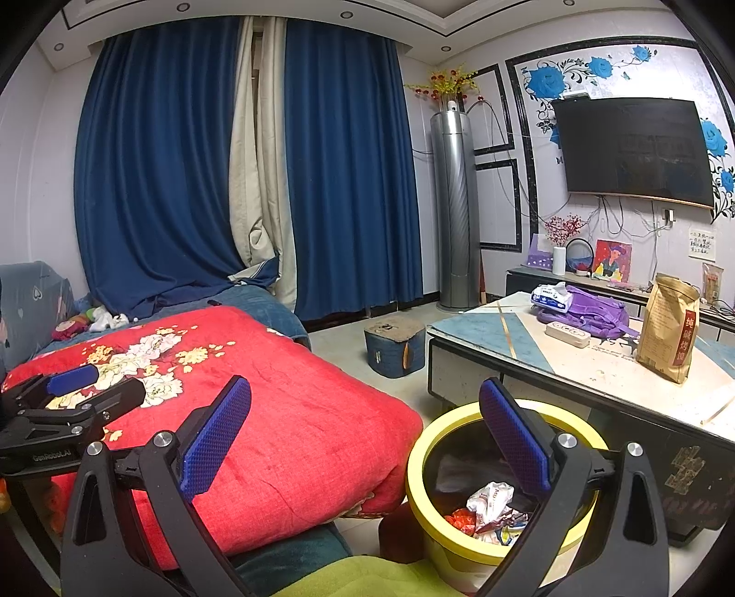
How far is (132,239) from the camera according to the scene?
1272 mm

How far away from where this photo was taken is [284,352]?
18.33 inches

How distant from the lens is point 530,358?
66.5cm

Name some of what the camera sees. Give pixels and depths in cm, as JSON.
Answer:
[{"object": "tissue pack", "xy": [551, 296], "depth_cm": 87.6}, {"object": "low table", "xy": [528, 354], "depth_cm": 68.6}, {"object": "purple backpack", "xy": [593, 312], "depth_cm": 76.4}, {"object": "power strip", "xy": [568, 333], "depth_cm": 70.3}, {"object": "small blue stool", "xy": [395, 349], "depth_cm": 140.6}, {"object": "yellow-rimmed trash bin", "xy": [416, 464], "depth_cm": 29.2}]

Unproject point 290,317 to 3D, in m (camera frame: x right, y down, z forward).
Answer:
(-0.323, 0.068, 1.179)

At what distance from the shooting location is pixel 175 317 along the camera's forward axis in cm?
69.2

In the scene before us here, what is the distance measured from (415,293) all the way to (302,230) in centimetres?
114.9

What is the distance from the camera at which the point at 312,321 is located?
7.278ft

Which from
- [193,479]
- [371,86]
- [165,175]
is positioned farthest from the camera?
[371,86]

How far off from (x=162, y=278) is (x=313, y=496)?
175.0 centimetres

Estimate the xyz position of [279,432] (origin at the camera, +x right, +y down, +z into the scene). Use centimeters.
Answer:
(-9.2, 14.0, 26.7)

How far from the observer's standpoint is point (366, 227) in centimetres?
218.1

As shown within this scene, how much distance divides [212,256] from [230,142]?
78.2 centimetres

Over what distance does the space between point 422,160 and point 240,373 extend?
253.0 centimetres

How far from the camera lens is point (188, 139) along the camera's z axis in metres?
1.375

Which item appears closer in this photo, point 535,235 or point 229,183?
point 229,183

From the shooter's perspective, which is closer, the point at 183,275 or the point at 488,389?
the point at 488,389

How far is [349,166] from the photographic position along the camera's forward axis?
6.632 feet
